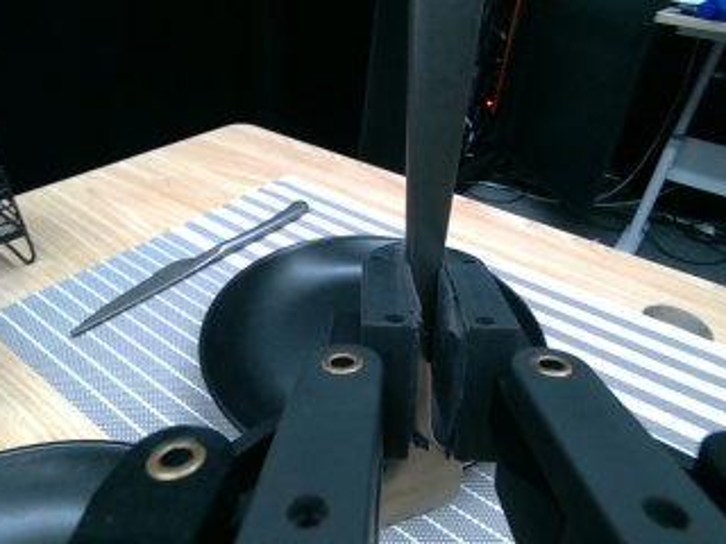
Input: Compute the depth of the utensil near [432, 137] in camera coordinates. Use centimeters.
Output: 7.5
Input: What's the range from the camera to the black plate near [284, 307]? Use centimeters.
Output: 34.3
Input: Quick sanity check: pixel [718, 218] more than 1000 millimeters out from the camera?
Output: Yes.
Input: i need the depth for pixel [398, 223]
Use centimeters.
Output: 46.4
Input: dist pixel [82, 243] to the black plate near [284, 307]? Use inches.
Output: 7.7
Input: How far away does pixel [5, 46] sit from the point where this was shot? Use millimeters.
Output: 896
